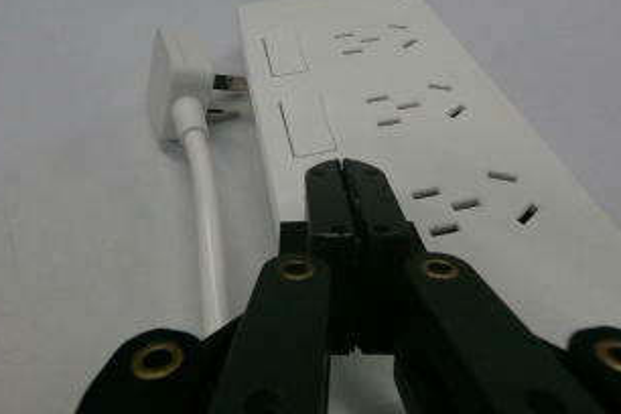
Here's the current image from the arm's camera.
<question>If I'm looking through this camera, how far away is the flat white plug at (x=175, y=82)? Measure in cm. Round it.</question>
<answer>~16 cm</answer>
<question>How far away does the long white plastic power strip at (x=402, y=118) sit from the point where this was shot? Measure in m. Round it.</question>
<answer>~0.14 m</answer>
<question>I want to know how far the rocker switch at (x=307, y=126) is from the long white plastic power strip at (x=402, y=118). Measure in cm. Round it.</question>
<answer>~3 cm</answer>
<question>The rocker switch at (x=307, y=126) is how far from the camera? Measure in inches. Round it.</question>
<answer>~6 in</answer>
